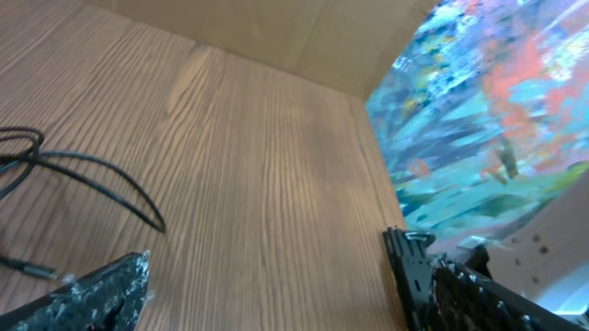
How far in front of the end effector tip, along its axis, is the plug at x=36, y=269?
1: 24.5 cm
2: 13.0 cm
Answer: 2
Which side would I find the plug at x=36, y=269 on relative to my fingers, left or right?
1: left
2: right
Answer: 1
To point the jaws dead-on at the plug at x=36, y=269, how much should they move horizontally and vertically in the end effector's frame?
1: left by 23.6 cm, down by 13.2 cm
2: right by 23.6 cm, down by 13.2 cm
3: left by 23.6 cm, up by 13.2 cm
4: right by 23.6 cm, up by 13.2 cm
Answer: 1
